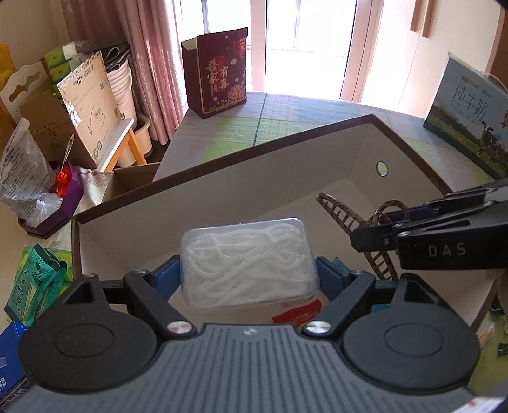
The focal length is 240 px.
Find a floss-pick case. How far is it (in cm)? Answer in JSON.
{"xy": [248, 251], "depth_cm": 14.2}
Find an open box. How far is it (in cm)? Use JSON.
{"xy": [365, 149], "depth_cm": 28.3}
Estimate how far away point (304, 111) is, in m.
0.453
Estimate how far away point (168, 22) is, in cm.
93.3
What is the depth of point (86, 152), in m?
0.755
